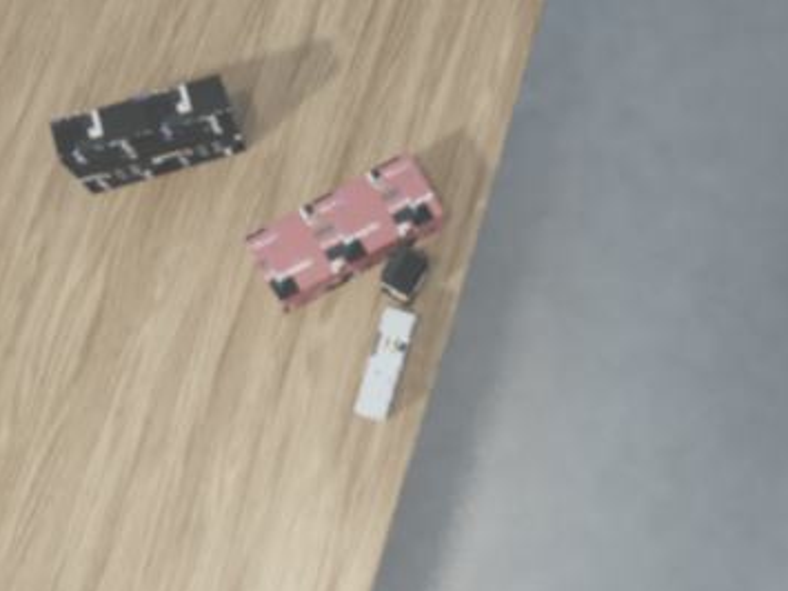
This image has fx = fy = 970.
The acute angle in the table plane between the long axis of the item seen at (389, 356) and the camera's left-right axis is 73 degrees.
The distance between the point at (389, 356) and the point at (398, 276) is 0.06m.
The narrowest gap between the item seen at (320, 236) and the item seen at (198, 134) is 0.08m.
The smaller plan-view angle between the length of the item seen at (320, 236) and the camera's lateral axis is 29 degrees.
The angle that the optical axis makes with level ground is 78 degrees.
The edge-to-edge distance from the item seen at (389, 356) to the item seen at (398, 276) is 0.01m.
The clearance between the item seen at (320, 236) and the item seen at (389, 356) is 0.04m.
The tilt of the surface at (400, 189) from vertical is 90 degrees.
